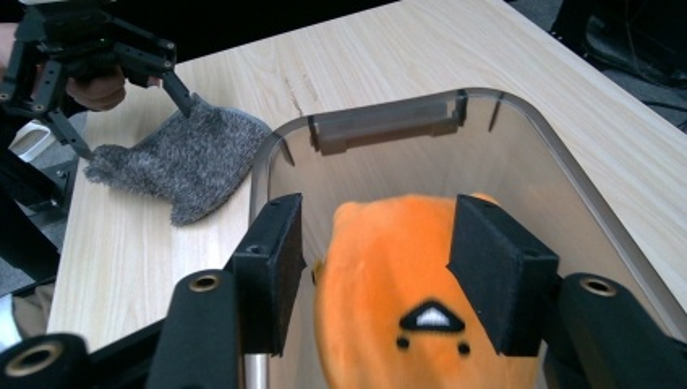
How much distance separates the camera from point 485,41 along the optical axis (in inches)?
18.10

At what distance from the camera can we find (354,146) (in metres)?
0.224

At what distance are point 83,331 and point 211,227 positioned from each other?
129mm

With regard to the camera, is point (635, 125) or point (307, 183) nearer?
point (307, 183)

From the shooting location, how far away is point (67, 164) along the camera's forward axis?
137.2 cm

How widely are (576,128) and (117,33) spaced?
454 mm

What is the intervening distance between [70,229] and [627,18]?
68.55 inches

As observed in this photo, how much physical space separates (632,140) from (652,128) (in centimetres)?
2.7

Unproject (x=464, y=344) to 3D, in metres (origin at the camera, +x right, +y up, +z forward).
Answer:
(0.052, -0.064, 0.150)

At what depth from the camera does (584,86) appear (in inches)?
15.39

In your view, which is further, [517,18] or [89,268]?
[517,18]

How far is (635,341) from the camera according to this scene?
0.053 m

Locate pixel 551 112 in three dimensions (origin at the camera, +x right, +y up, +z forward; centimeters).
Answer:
(22.1, 8.7, 37.2)

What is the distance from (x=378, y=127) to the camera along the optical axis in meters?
0.219

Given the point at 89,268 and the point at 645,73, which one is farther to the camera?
the point at 645,73

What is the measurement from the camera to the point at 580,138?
347mm

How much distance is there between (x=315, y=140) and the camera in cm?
21.7
